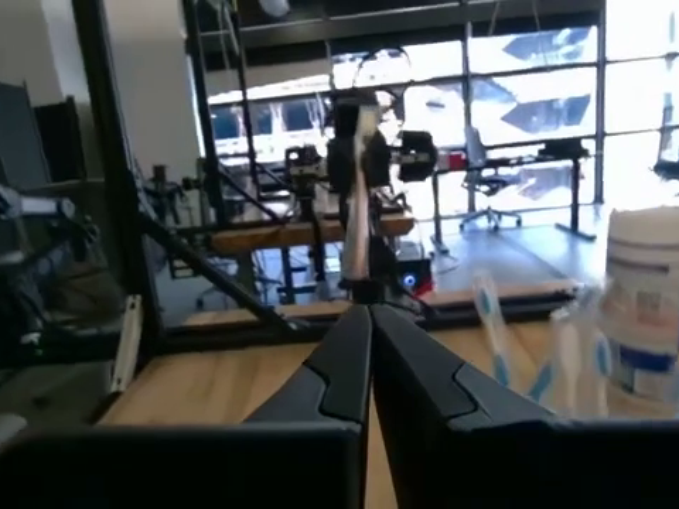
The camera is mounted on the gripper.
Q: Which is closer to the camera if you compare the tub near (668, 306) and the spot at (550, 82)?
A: The tub near (668, 306)
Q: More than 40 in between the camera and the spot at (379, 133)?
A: No
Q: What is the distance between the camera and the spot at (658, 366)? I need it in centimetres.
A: 46.6 cm
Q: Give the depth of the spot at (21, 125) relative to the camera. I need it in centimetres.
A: 314.8 cm
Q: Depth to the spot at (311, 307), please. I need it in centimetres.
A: 87.2 cm
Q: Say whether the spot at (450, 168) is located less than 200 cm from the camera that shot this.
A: No
